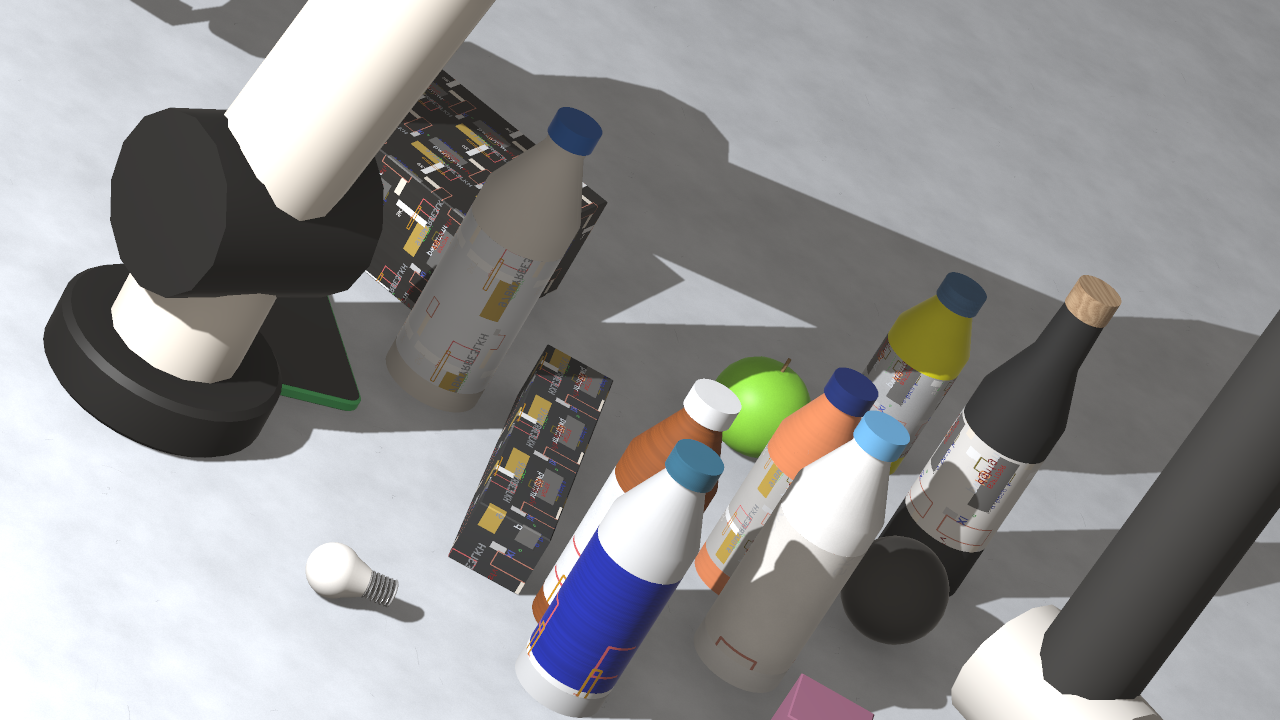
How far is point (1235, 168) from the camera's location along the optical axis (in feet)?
11.425

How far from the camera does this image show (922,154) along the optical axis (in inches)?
126.75

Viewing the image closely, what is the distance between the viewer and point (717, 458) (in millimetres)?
2361

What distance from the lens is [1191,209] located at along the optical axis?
132.93 inches

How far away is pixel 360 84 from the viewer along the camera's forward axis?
2.309 m

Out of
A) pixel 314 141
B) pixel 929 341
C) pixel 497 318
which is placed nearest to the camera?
pixel 314 141

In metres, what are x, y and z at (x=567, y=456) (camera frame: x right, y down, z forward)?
(-0.043, 0.057, 2.548)

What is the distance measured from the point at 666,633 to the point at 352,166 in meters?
0.364

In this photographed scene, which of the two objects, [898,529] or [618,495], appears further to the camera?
[898,529]

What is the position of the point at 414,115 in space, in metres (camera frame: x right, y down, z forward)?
(-0.143, -0.155, 2.720)

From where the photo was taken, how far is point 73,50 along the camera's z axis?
8.978ft

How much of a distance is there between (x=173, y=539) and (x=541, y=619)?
0.700 feet

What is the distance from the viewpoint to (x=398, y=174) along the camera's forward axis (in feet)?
8.733

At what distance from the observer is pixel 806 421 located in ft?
8.343

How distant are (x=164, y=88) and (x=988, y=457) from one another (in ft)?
1.903

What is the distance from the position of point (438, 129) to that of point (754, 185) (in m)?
0.388

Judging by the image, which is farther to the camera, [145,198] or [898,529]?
[898,529]
